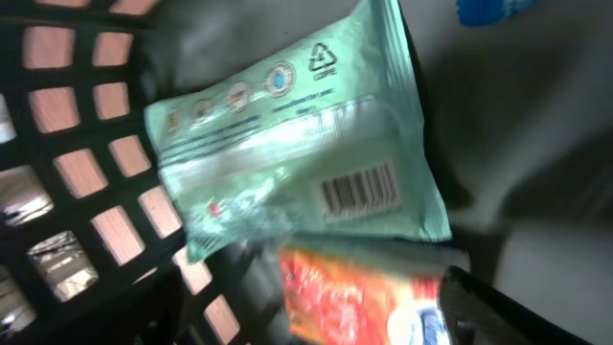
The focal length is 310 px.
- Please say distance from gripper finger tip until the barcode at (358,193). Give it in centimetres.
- ~3.9 cm
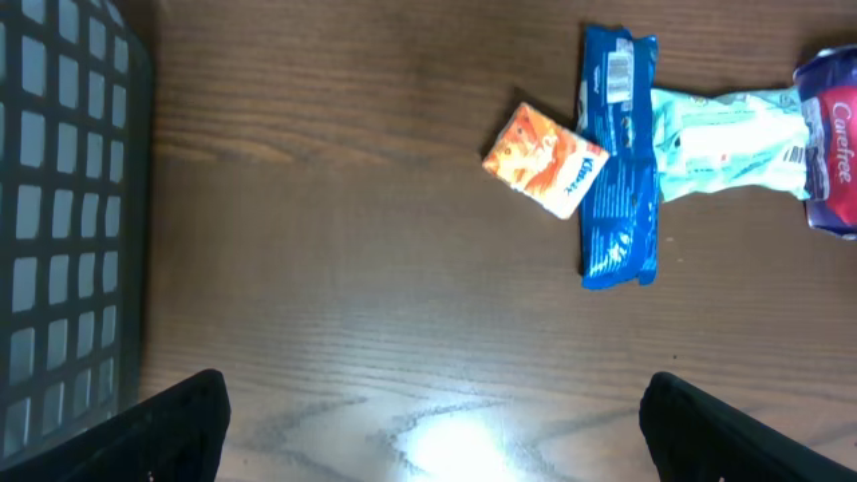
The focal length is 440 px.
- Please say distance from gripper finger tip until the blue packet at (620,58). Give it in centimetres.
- ~29.0 cm
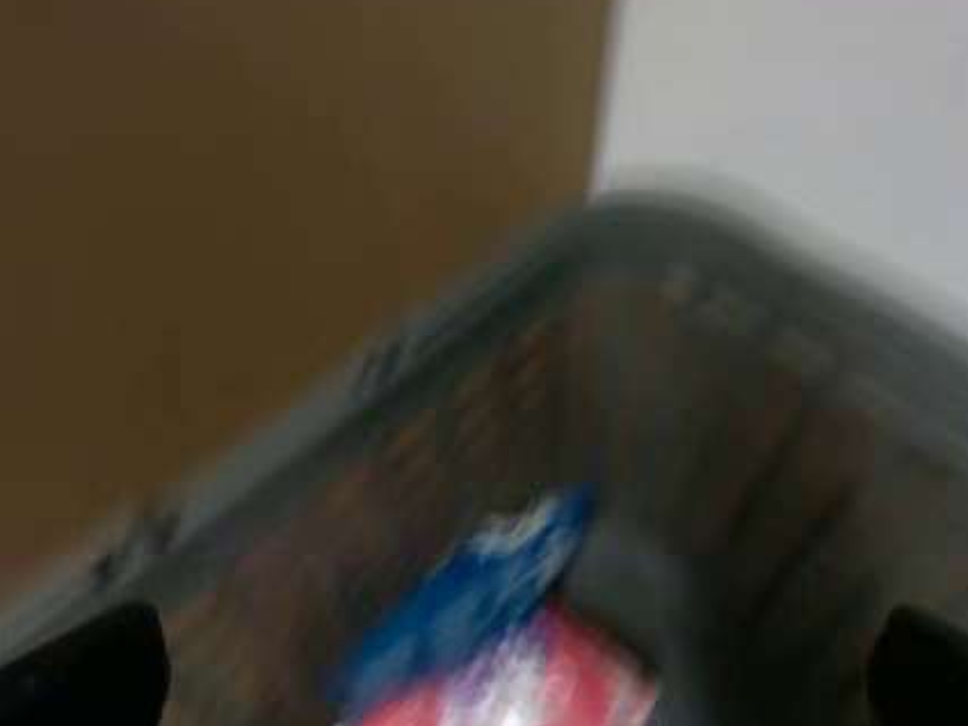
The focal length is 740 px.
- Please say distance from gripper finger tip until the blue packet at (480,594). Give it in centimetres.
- ~31.3 cm
